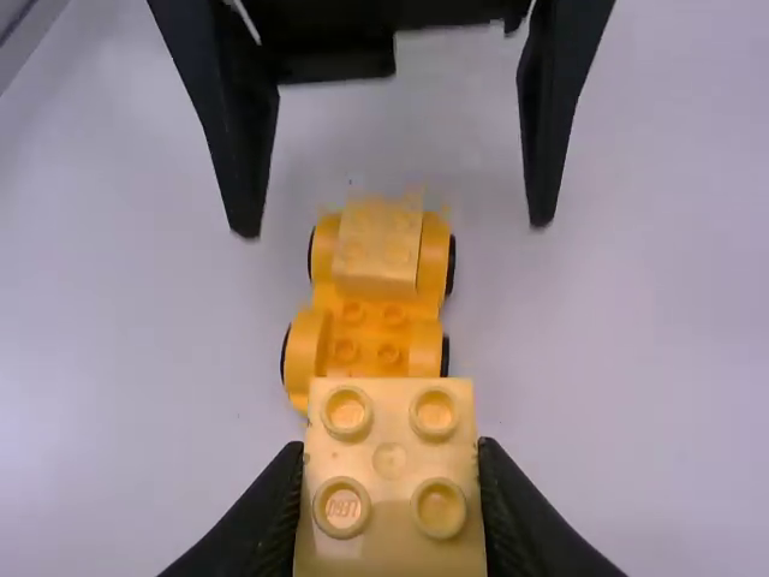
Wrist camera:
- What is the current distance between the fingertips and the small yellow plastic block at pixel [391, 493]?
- 13 millimeters
